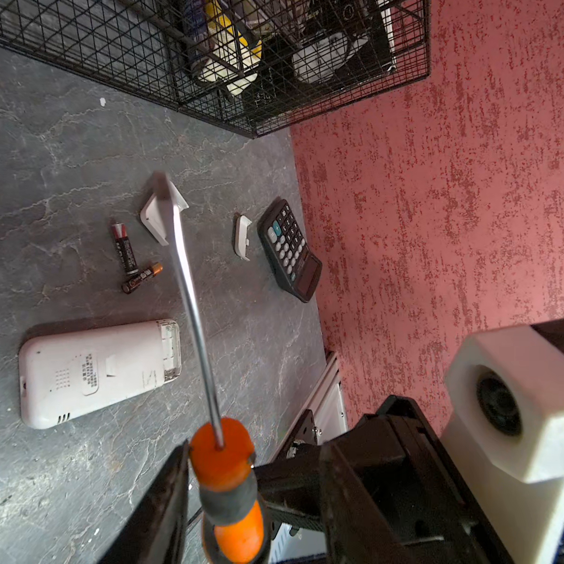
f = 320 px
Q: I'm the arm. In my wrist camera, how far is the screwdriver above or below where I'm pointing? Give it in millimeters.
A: Up by 5 millimetres.
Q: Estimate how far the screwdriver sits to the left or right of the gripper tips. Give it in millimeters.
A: Left by 9 millimetres.
